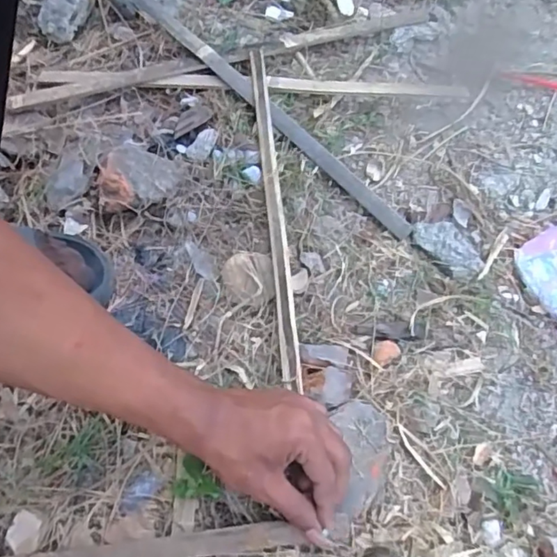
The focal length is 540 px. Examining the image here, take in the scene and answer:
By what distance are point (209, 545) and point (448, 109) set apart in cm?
50.5

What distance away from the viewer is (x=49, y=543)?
1.387 ft

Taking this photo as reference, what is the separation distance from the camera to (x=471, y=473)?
1.507 ft

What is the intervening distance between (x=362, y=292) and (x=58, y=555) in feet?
1.06

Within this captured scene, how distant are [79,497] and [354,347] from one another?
258 millimetres

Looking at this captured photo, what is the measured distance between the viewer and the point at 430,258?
1.769ft

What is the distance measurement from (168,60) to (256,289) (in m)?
0.32

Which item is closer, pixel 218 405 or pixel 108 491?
pixel 218 405

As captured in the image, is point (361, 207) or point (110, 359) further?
point (361, 207)

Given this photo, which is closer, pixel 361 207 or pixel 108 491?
pixel 108 491

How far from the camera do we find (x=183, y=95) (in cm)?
61.6

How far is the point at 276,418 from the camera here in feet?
1.28

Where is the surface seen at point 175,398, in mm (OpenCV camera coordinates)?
(-69, 79, 372)

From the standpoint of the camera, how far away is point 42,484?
1.443 feet

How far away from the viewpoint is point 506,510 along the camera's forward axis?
0.45 m

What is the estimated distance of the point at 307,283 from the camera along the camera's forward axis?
0.53 m

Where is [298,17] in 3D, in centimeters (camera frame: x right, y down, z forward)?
(2.6, -33.8, 66.4)

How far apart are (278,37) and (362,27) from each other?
4.20 inches

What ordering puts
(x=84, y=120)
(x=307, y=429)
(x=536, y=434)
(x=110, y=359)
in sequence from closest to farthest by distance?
1. (x=110, y=359)
2. (x=307, y=429)
3. (x=536, y=434)
4. (x=84, y=120)

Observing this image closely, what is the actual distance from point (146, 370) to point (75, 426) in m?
0.15

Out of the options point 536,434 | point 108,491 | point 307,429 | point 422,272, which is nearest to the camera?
point 307,429

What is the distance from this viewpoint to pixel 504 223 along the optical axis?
0.56 metres

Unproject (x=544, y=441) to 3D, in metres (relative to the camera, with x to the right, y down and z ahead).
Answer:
(0.231, 0.139, 0.482)
